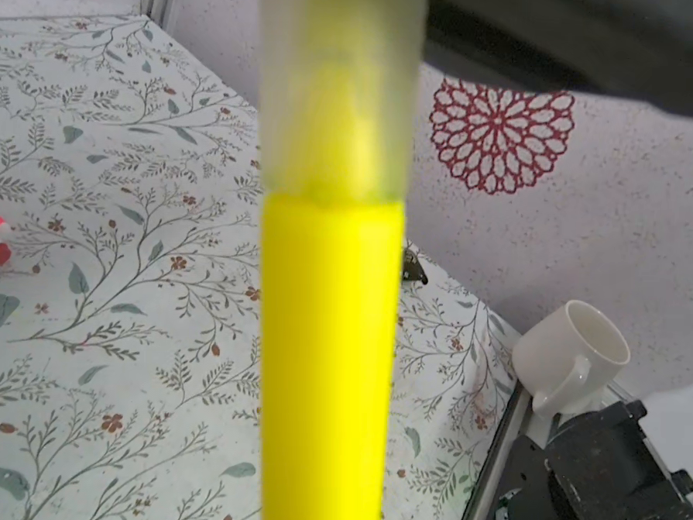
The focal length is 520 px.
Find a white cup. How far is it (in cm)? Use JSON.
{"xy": [571, 355], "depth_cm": 52.4}
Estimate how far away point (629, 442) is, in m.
0.344
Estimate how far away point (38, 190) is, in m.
0.467
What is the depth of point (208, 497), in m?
0.354
